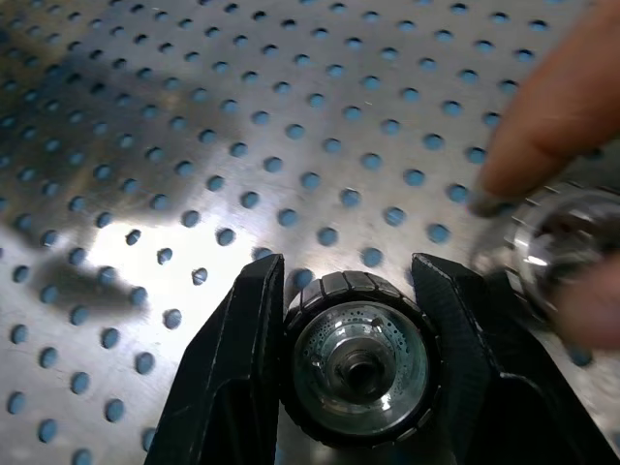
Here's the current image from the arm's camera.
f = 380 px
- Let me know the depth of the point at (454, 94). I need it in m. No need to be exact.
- 0.14 metres.
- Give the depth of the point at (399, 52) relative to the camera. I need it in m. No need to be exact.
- 0.14 metres.
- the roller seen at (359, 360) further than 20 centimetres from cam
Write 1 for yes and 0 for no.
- 0
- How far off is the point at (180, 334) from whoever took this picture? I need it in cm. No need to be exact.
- 12 centimetres.
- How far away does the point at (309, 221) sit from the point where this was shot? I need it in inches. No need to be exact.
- 5 inches.
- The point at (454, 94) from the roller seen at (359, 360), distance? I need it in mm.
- 105 millimetres.
